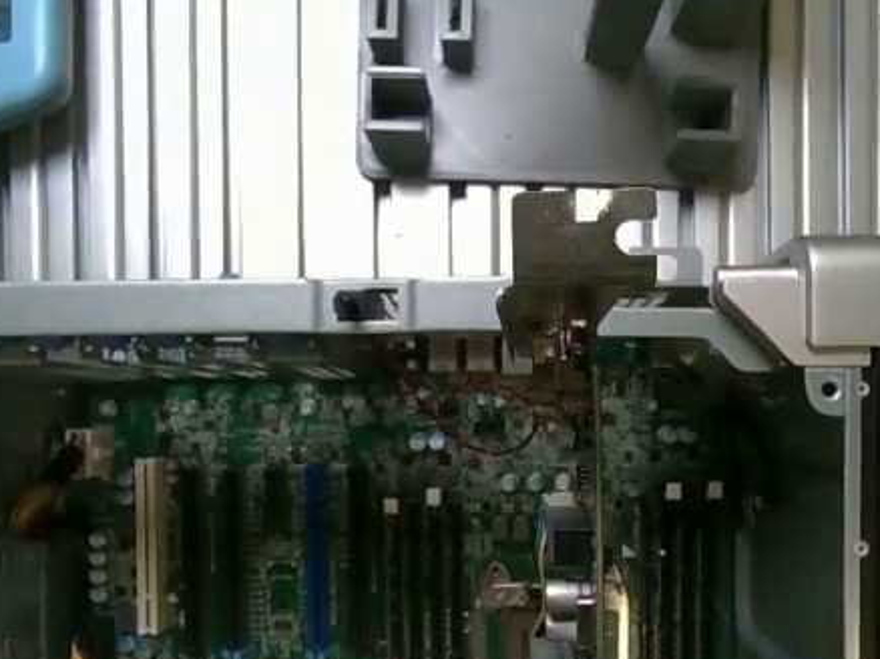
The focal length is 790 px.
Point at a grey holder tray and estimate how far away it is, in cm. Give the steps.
Pixel: (515, 65)
Edges: (361, 60), (761, 71)
Size in pixels = sqrt((761 - 361)**2 + (71 - 60)**2) = 400 px
True size ~ 20.7 cm
Distance from the camera = focal length * true size / size in pixels = 790 * 20.7 / 400 = 40.9 cm
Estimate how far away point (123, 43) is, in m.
0.41
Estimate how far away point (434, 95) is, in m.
0.41
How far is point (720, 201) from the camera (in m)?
0.41
